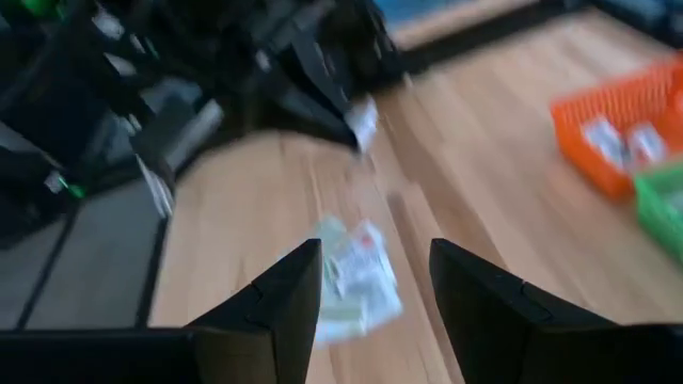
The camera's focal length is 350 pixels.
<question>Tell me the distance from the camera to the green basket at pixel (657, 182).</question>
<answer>292 millimetres.</answer>
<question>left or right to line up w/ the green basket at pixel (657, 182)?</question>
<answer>Right.</answer>
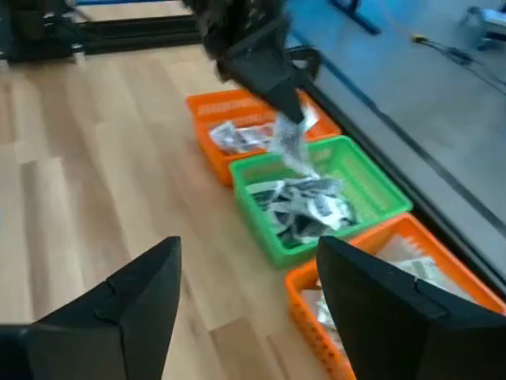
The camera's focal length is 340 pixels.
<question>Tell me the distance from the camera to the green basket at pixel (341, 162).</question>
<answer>399 millimetres.</answer>
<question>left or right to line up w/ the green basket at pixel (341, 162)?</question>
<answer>Right.</answer>
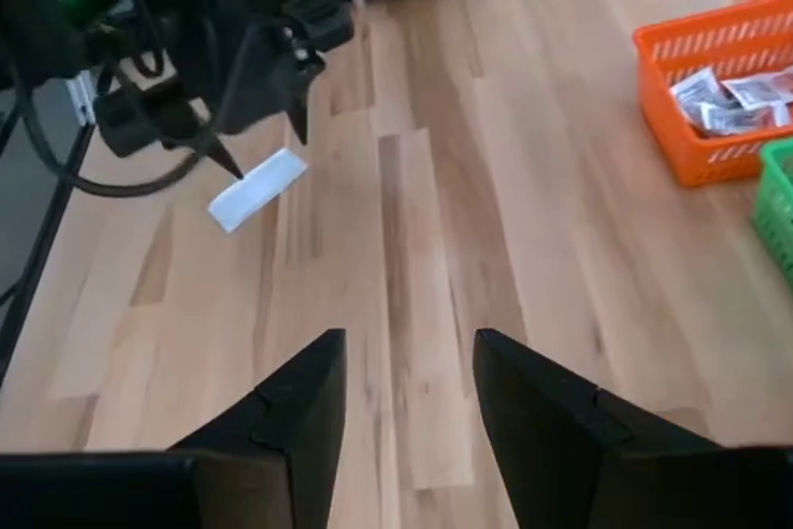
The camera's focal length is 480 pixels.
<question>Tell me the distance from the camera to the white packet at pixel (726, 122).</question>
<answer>320 millimetres.</answer>
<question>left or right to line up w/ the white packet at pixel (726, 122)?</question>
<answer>Right.</answer>
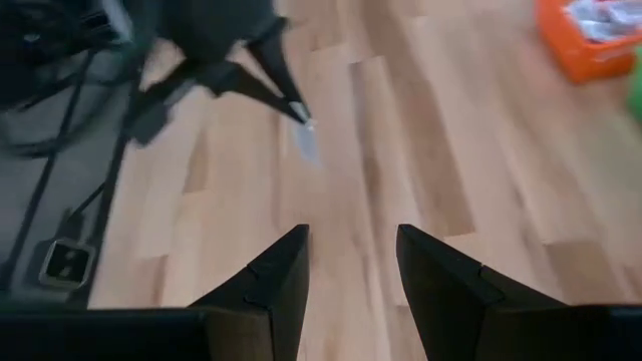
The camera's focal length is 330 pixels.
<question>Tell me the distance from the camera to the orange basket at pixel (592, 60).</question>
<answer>272 millimetres.</answer>
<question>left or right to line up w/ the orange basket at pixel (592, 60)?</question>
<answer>Right.</answer>
